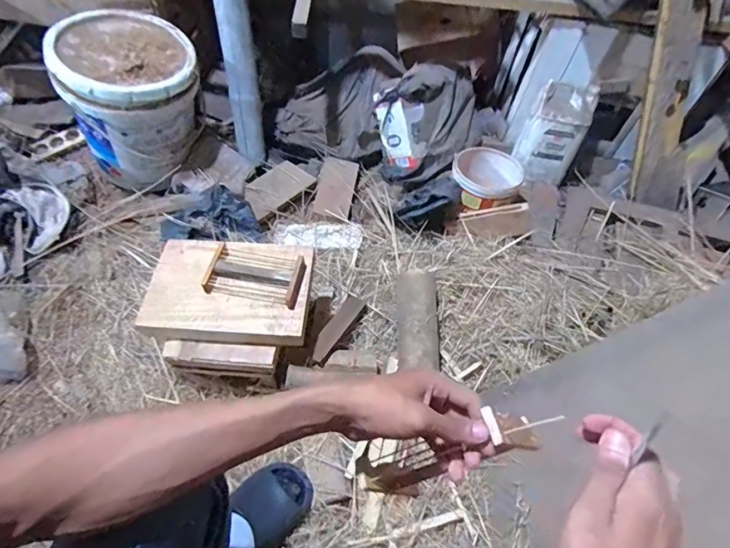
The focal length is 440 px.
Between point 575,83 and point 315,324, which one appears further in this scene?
point 575,83

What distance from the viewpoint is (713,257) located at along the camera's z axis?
102.8 cm

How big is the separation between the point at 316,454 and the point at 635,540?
61.9 cm

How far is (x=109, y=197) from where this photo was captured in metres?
1.094

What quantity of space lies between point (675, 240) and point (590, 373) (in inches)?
24.07

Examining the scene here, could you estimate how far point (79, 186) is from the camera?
3.463ft

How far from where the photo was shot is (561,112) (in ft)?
3.867

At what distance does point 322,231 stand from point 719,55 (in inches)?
42.70

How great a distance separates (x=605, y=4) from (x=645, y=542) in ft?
3.715

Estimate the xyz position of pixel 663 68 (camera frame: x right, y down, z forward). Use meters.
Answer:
(0.705, -0.487, 1.038)

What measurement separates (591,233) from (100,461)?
1.166 m

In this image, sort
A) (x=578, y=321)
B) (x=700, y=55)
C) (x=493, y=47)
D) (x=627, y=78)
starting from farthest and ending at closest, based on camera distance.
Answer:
(x=493, y=47) > (x=627, y=78) > (x=700, y=55) > (x=578, y=321)

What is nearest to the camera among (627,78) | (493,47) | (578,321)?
(578,321)

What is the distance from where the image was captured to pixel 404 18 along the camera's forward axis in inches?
52.01

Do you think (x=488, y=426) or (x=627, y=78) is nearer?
(x=488, y=426)

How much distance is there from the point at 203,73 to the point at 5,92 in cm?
51.9

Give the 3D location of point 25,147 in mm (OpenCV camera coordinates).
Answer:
(-855, -321, 1100)

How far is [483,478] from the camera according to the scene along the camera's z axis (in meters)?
0.778

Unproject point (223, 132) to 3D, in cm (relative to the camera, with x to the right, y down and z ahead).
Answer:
(-43.0, -43.2, 132.9)

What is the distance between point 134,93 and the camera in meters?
0.882

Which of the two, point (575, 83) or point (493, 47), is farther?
point (493, 47)

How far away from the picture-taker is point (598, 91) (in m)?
1.170

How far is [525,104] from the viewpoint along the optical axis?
124.2cm
